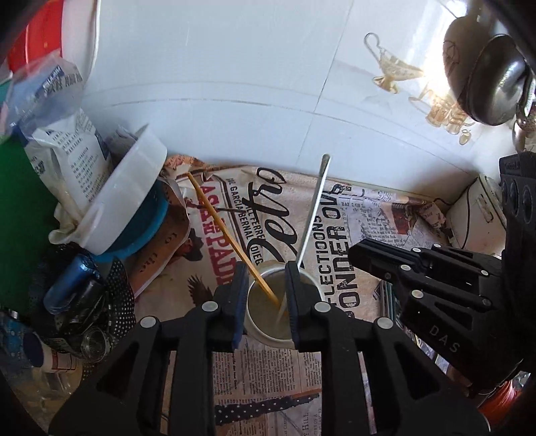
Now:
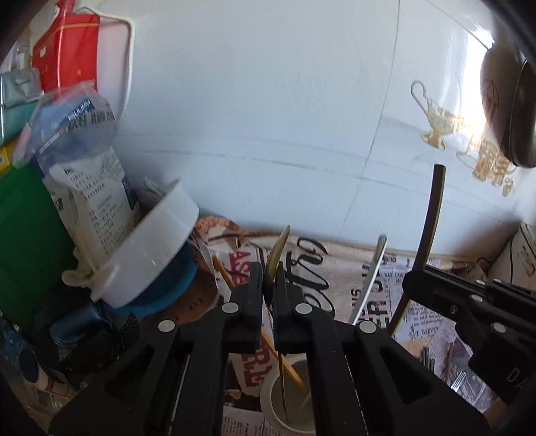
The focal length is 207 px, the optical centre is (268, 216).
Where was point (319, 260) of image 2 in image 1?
[279, 189]
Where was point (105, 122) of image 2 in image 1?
[75, 84]
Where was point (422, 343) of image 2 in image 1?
hidden
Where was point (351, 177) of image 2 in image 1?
[305, 112]
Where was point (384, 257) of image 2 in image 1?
[339, 186]
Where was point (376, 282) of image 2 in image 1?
[333, 209]
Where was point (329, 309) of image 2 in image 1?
[291, 234]
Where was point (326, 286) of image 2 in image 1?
[286, 213]
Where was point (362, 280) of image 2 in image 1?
[321, 208]
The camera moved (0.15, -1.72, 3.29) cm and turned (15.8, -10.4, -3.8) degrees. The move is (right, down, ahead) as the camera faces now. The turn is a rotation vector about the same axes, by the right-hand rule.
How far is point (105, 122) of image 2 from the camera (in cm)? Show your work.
Same point in image 1: (75, 84)
Lens distortion: too large to triangulate
Estimated depth ≈ 17.2 cm
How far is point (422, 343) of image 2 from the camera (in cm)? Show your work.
Same point in image 1: hidden, so can't triangulate
Estimated depth ≈ 22.9 cm
